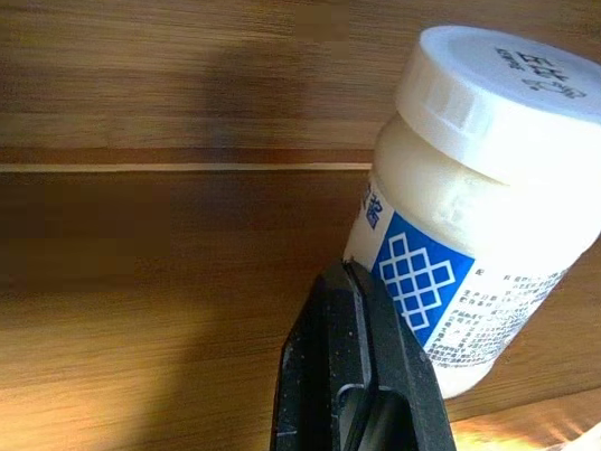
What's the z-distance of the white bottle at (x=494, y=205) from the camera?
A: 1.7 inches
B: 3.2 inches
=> B: 3.2 inches
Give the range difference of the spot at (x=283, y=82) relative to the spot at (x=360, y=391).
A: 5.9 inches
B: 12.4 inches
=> A: 5.9 inches
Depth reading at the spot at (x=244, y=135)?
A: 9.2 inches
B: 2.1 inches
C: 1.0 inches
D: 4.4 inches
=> A: 9.2 inches
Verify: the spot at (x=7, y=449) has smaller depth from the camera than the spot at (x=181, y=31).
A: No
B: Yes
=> B: Yes
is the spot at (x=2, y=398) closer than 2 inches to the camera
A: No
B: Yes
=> A: No
